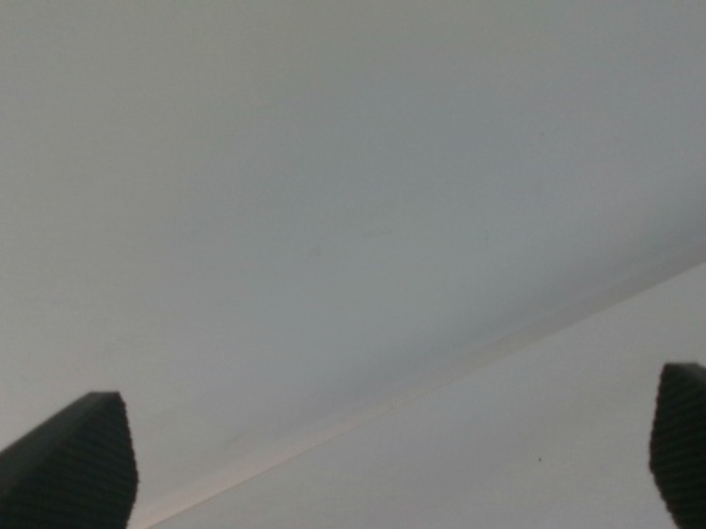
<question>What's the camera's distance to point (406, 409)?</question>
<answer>The depth is 696 mm.</answer>
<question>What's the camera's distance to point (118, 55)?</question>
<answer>The depth is 463 mm.</answer>
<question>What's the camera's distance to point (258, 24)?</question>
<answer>The depth is 493 mm.</answer>
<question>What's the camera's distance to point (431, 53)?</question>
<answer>The depth is 568 mm.</answer>
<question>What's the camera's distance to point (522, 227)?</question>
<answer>The depth is 705 mm.</answer>
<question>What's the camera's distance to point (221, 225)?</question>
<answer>The depth is 556 mm.</answer>
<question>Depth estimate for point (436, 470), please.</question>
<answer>612 mm, roughly.</answer>
